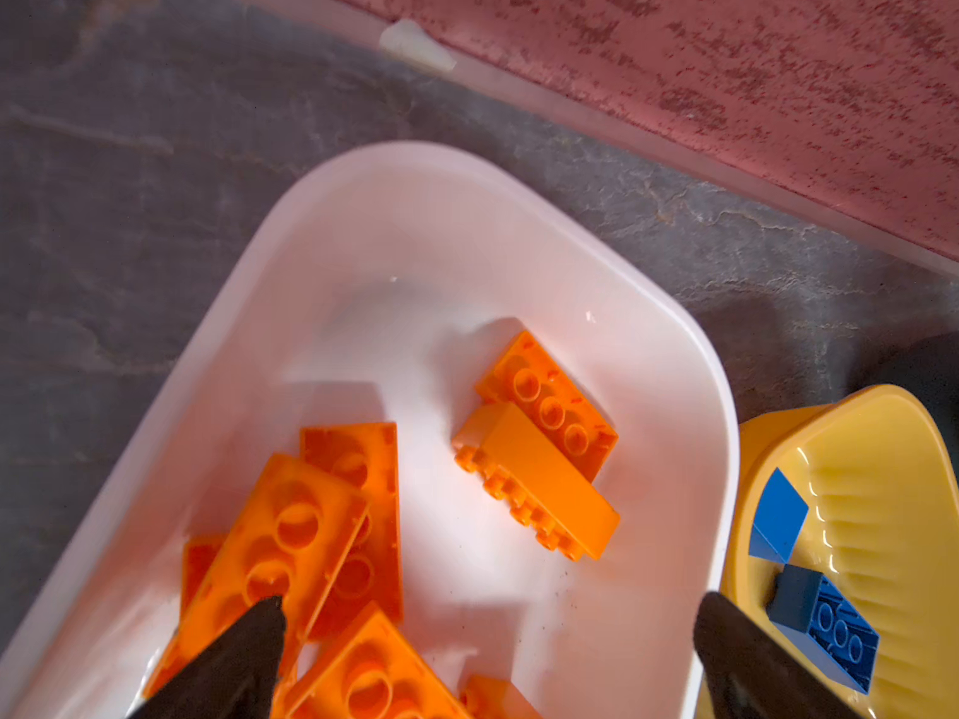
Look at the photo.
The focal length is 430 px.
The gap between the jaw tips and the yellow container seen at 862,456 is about twenty-five centimetres.
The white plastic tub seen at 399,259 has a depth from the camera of sixteen centimetres.
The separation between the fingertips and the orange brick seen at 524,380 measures ten centimetres.
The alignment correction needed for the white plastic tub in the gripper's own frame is three centimetres to the left and five centimetres up.
